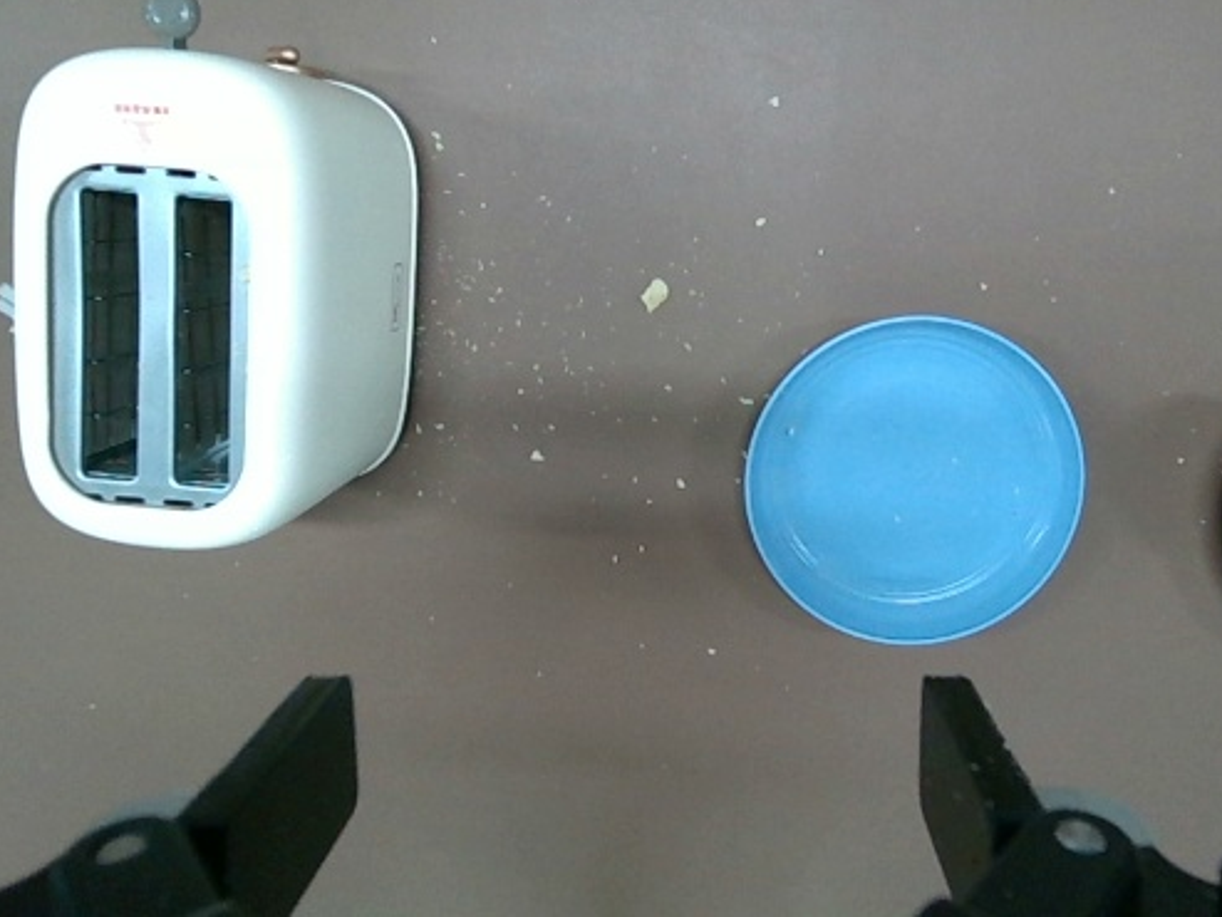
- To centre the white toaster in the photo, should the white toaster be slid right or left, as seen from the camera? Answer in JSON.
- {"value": "right"}
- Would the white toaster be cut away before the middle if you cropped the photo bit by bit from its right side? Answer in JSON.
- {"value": "no"}
